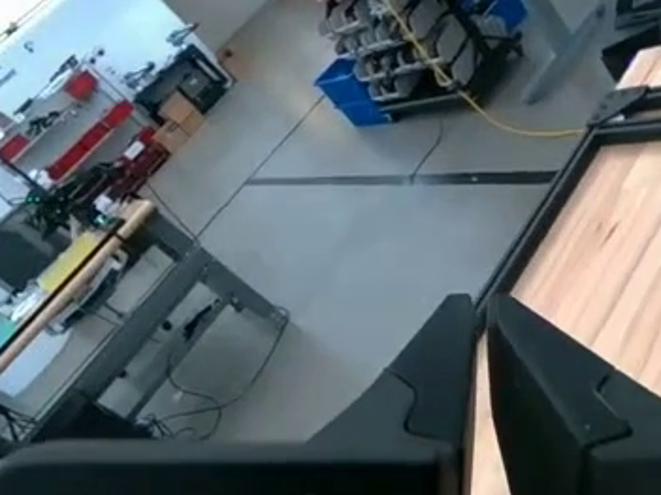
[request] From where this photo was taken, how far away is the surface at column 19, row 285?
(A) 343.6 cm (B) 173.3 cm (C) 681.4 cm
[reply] A
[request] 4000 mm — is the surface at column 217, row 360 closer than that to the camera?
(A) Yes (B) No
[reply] A
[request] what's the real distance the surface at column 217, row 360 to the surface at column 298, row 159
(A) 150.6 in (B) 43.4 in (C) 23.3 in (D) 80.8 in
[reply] D
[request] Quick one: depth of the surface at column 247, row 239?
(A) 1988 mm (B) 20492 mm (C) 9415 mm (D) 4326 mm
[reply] D
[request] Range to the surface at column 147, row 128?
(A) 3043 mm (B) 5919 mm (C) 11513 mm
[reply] B
